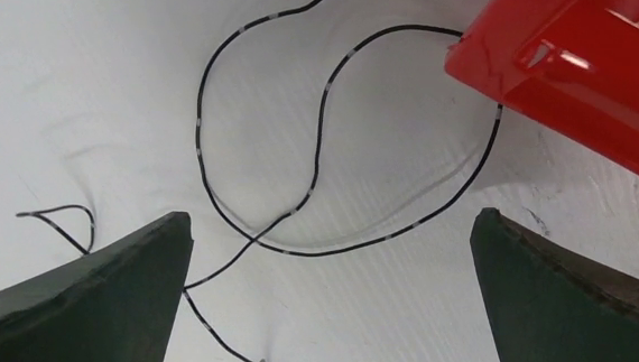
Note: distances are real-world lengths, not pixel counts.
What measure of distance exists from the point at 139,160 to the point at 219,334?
0.10 metres

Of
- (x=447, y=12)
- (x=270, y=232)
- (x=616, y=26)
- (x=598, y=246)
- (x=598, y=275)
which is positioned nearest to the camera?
(x=598, y=275)

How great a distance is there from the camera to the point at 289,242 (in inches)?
8.11

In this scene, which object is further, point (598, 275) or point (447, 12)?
point (447, 12)

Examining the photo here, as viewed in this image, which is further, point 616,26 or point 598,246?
point 598,246

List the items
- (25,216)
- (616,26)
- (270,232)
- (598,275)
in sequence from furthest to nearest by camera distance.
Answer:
(25,216)
(270,232)
(616,26)
(598,275)

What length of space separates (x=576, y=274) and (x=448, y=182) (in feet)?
0.26

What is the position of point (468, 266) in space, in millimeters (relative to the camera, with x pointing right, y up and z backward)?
(56, -32, -183)

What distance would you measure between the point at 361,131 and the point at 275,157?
37mm

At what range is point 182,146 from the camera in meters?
0.20

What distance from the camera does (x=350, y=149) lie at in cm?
17.3

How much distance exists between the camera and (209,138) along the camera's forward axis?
19.1 cm

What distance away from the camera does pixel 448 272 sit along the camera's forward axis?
7.38 inches

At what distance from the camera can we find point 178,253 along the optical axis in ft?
0.46

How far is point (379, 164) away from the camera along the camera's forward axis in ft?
0.56

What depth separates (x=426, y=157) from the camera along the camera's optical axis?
0.541 ft

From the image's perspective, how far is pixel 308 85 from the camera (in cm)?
16.5

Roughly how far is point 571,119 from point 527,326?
1.86 inches

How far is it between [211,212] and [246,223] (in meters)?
0.02

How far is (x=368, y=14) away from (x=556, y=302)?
9.7 cm

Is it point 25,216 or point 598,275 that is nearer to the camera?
point 598,275

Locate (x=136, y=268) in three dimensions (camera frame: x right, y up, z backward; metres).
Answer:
(-0.040, -0.019, -0.108)

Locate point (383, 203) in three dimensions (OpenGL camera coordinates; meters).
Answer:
(0.024, -0.008, -0.181)
